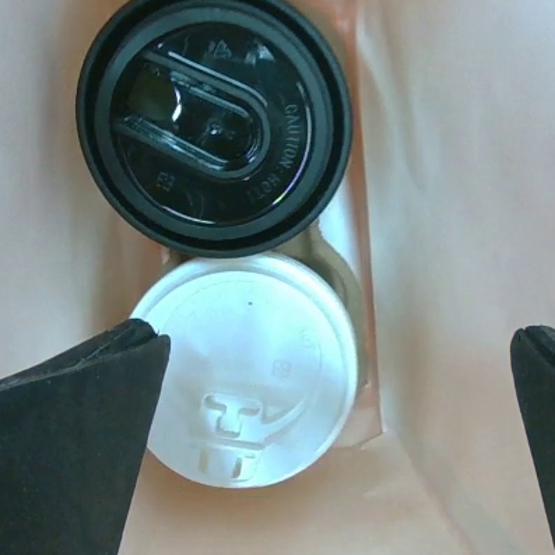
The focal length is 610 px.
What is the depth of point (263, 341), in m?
0.216
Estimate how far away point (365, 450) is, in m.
0.289
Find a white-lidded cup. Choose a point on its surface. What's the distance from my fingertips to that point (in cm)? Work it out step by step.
Where the fingertips would meet: pixel (335, 335), depth ~ 14.9 cm
White-lidded cup: pixel (250, 366), depth ~ 21.7 cm
Ahead = object depth - fingertip depth = 21.7 - 14.9 = 6.8 cm
Right of the fingertips ~ -3.2 cm
Down from the fingertips ~ 2.0 cm
Straight-line distance = sqrt(ahead**2 + right**2 + down**2) = sqrt(6.8**2 + (-3.2)**2 + 2.0**2) = 7.8 cm
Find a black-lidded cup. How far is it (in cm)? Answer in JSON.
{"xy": [213, 115], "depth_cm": 19.9}
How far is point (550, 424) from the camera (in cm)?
12.4
